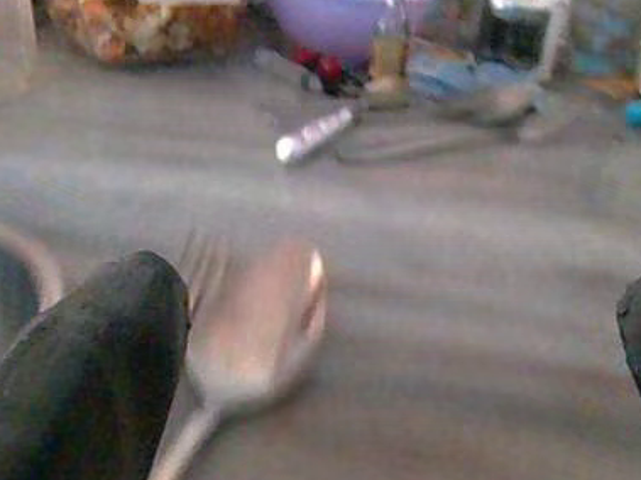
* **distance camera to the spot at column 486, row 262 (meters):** 0.275
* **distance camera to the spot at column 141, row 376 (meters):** 0.080
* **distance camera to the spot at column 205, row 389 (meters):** 0.195
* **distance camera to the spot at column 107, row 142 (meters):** 0.357
